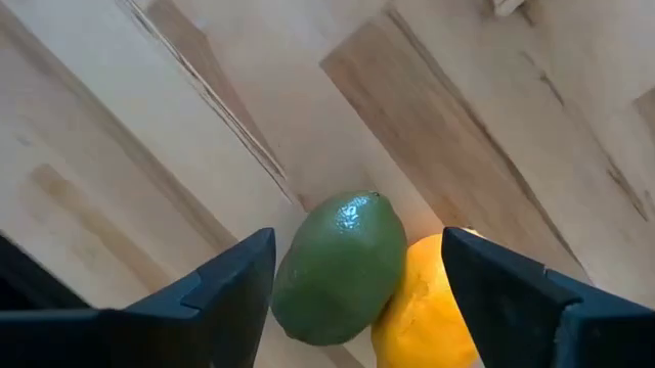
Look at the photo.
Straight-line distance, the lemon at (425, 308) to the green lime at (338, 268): 42 mm.
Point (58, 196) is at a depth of 169 mm.
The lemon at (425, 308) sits 137 mm from the camera.
